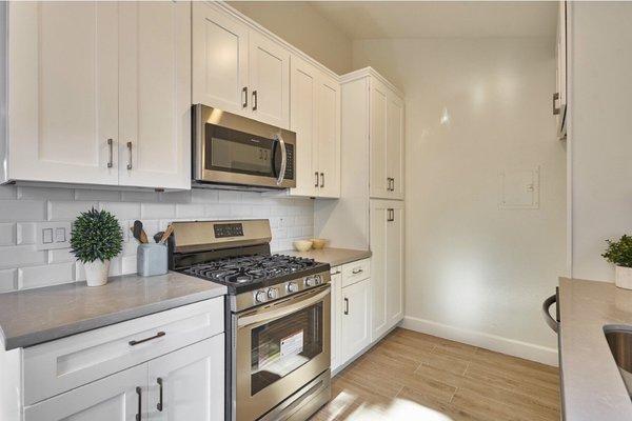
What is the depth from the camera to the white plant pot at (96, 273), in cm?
141.9
